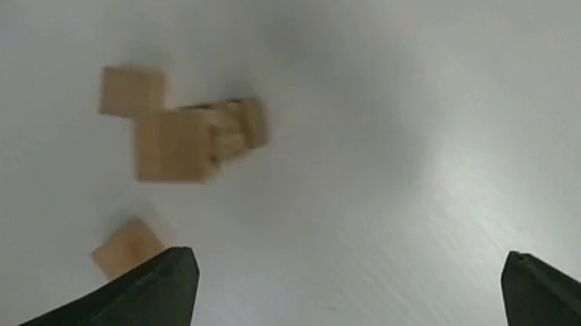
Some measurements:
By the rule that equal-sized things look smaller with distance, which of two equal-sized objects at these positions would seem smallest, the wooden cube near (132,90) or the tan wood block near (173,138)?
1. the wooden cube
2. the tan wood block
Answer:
1.
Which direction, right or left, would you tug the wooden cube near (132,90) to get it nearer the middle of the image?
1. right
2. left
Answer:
1.
